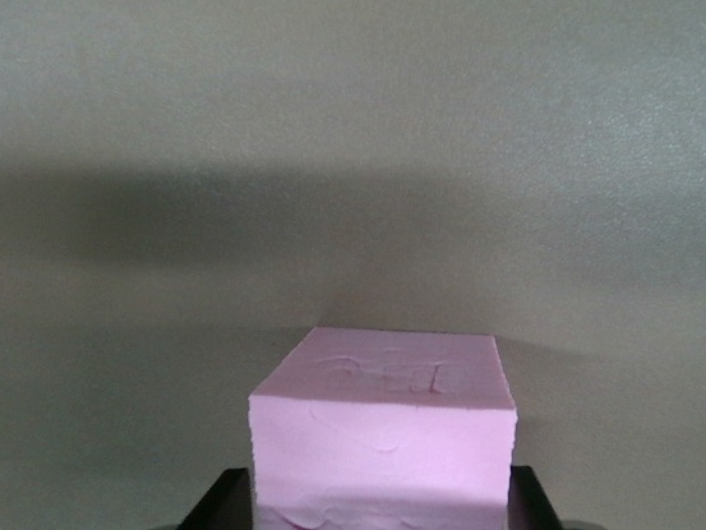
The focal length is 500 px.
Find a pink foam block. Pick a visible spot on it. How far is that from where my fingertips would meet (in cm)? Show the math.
Where the fingertips would meet: at (379, 480), depth ≈ 16.4 cm
Pink foam block: at (384, 429), depth ≈ 11.7 cm
Ahead = object depth - fingertip depth = 11.7 - 16.4 = -4.7 cm
Right of the fingertips ≈ 0.4 cm
Down from the fingertips ≈ -2.9 cm
Distance = sqrt(ahead^2 + right^2 + down^2) = sqrt((-4.7)^2 + 0.4^2 + (-2.9)^2) = 5.5 cm
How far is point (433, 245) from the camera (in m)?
0.16
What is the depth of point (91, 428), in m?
0.18
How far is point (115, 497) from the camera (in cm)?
19.2
